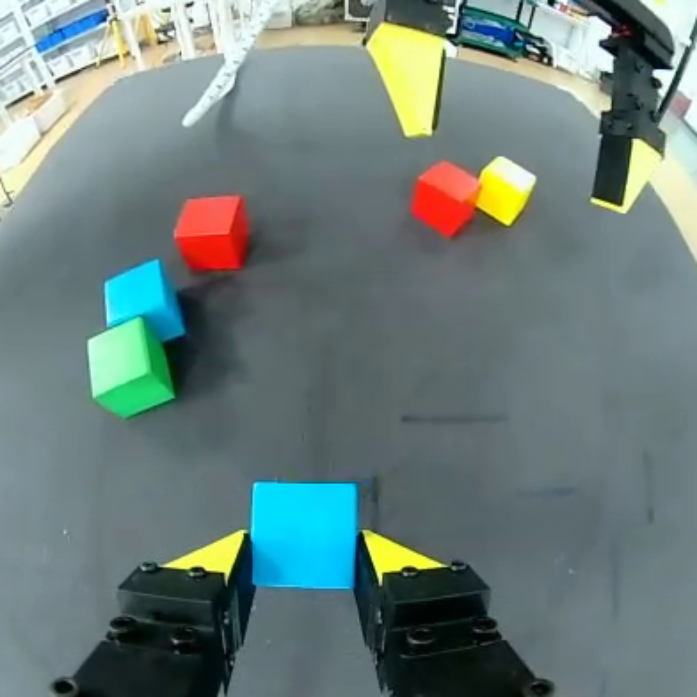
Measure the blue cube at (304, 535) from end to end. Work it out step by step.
Real size ≈ 2.9 cm
Endpoints: (251, 534), (356, 536)
Size in pixels = sqrt((356 - 251)^2 + (536 - 534)^2) = 105 px
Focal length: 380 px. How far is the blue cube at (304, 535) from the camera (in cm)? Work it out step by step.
Depth = focal length * real size / size in pixels = 380 * 2.9 / 105 = 10.5 cm
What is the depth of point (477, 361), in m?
0.171
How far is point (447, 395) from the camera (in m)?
0.166
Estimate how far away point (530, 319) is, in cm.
17.9
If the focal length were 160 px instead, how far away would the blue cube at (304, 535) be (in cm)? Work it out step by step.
Depth = focal length * real size / size in pixels = 160 * 2.9 / 105 = 4.4 cm
